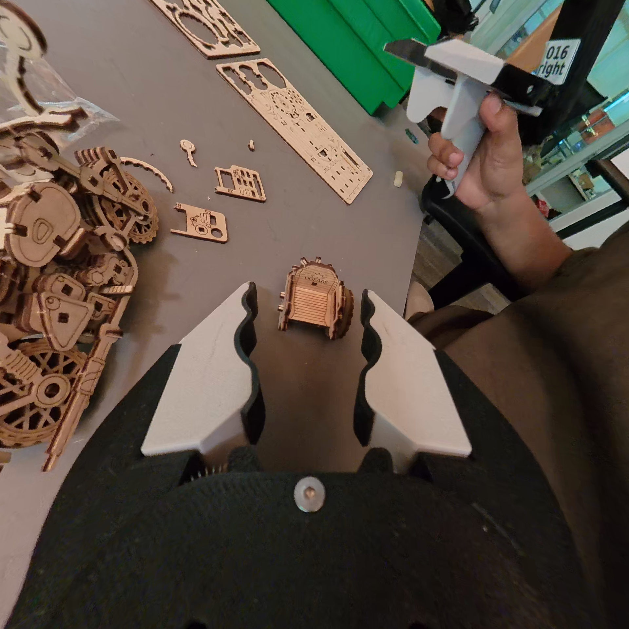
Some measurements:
farther one between the spot at 101,89 and the spot at 164,350:
The spot at 101,89.
closer one (the spot at 615,186, the small box-shaped wooden sub-assembly @ 313,301):
The small box-shaped wooden sub-assembly @ 313,301.
the spot at 249,296-the grey table @ 142,85 closer to camera:
The spot at 249,296.
distance camera to the spot at 584,103:
141cm.
